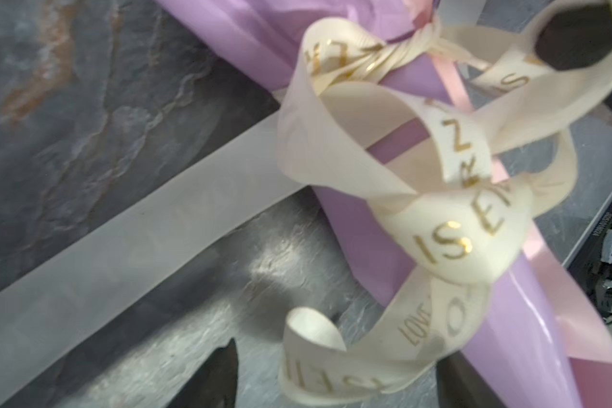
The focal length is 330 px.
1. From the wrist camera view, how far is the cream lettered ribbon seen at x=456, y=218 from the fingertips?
Measured at the fingertips, my distance to the cream lettered ribbon seen at x=456, y=218 is 2.2 inches.
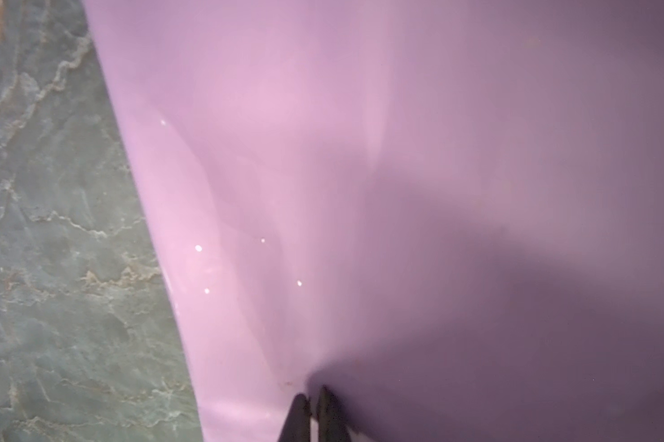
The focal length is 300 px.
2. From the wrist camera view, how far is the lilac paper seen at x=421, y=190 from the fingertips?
Measured at the fingertips, my distance to the lilac paper seen at x=421, y=190 is 2.8 inches.
